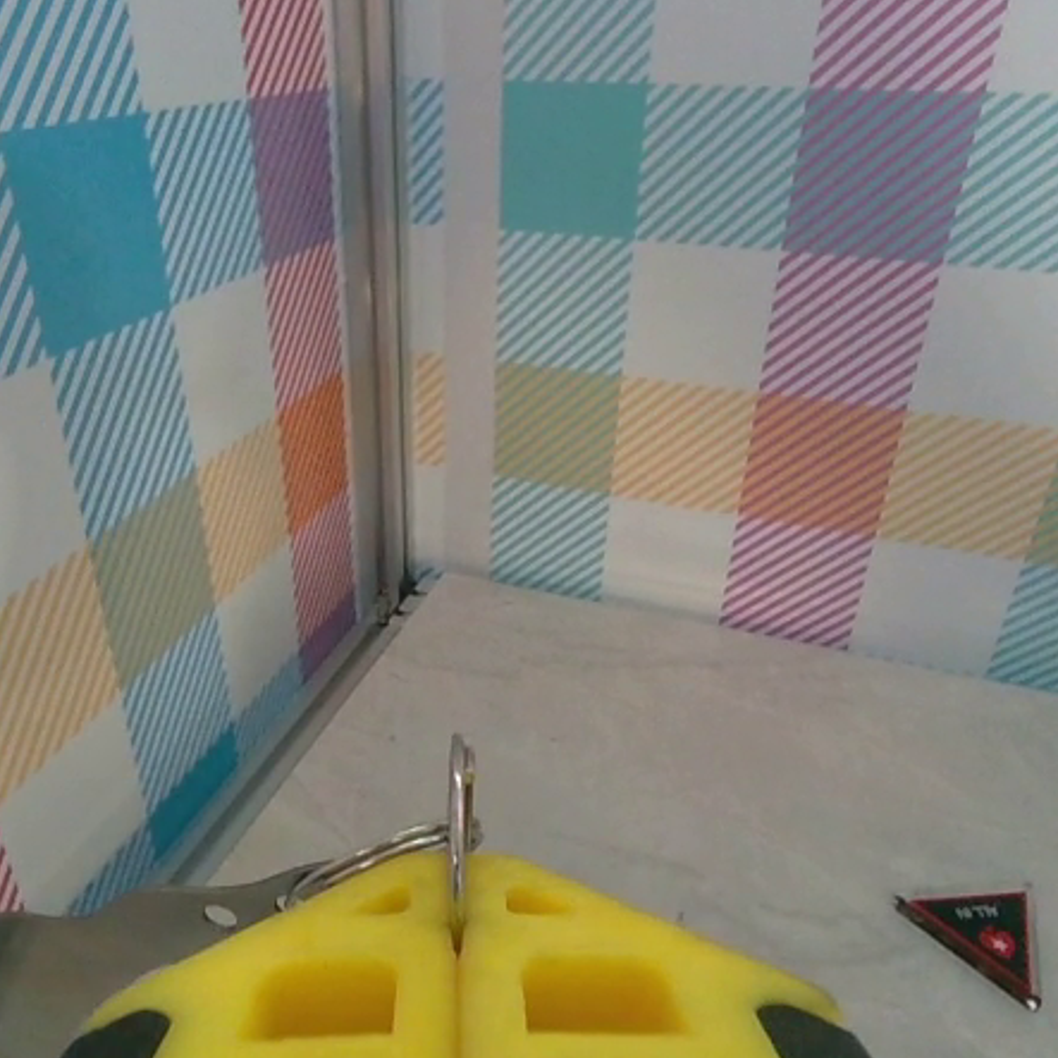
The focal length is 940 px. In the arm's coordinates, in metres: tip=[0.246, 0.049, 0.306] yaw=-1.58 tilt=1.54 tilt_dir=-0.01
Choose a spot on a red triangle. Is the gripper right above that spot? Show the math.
Red triangle: pixel (968, 935)
Where the gripper would land: below the picture
Gap right in the picture ≈ 0.242 m
Gap up in the picture ≈ 0.227 m
Picture right, in the arm's axes = (cos(yaw), sin(yaw)) = (cos(-1.58), sin(-1.58)) = (-0.009, -1.000)
Picture up, in the arm's axes = (-sin(yaw), cos(yaw)) = (1.000, -0.009)
Move = gap right × picture right + gap up × picture up = 0.242 × (-0.009, -1.000) + 0.227 × (1.000, -0.009) = (0.225, -0.244) m
New position = tip + move = (0.246, 0.049) + (0.225, -0.244) = (0.471, -0.195) m
Length of the move = √(0.225² + (-0.244)²) = 0.332 m
Lined up (within 0.02 m)? 0.332 ≥ 0.02, so no
